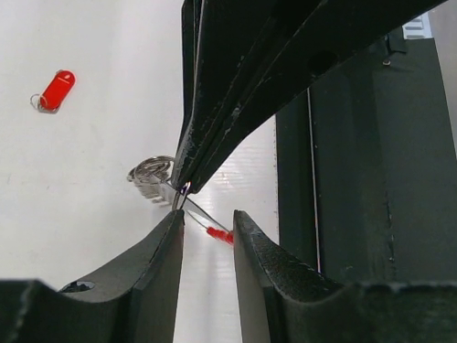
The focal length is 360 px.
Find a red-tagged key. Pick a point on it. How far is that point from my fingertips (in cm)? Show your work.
Where the fingertips would meet: at (206, 219), depth ≈ 14.9 cm
Red-tagged key: at (53, 96), depth ≈ 37.4 cm
Forward = object depth - fingertip depth = 37.4 - 14.9 = 22.5 cm
Right of the fingertips ≈ -16.3 cm
Down from the fingertips ≈ -10.2 cm
Total distance = √(forward² + right² + down²) = √(22.5² + (-16.3)² + (-10.2)²) = 29.6 cm
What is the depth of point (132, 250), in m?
0.10
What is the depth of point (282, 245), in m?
0.33
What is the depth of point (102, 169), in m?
0.35
